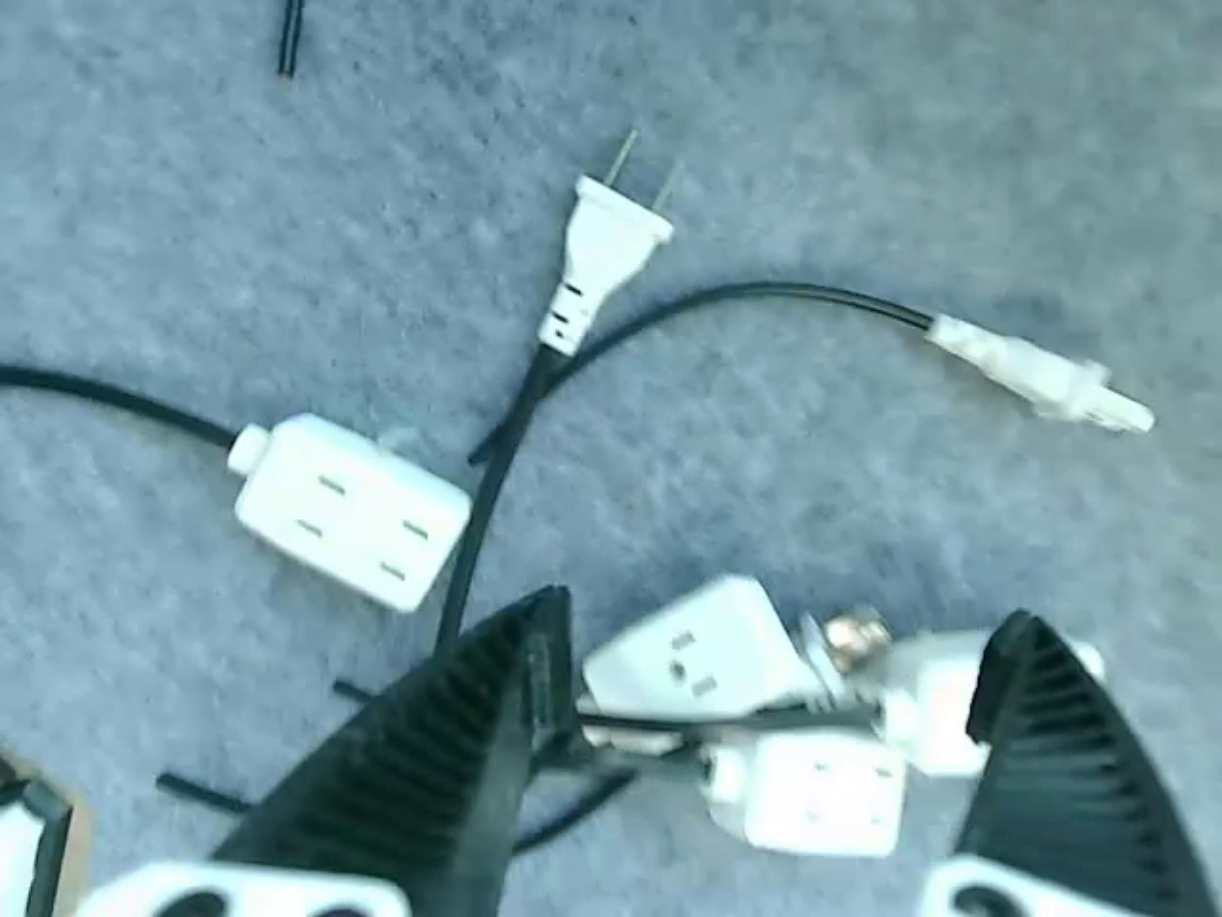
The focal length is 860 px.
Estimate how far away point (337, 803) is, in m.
0.09
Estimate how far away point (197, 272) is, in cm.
20.6
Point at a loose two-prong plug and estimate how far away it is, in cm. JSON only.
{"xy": [608, 237], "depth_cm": 20.3}
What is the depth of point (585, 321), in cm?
20.8
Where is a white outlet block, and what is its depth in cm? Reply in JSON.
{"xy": [354, 505], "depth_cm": 20.2}
